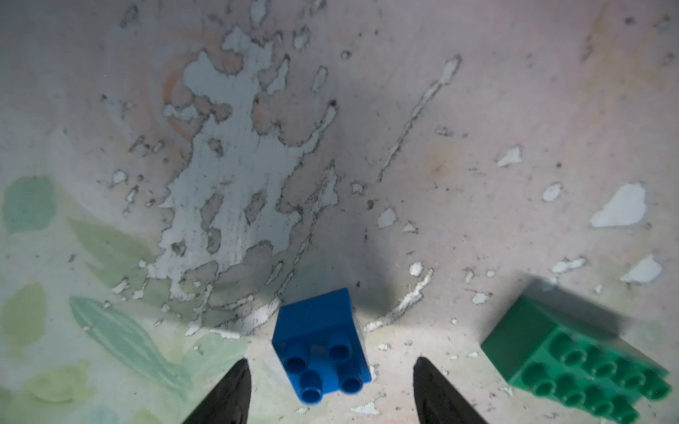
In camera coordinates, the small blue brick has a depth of 9 centimeters.
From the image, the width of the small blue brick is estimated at 3 centimeters.
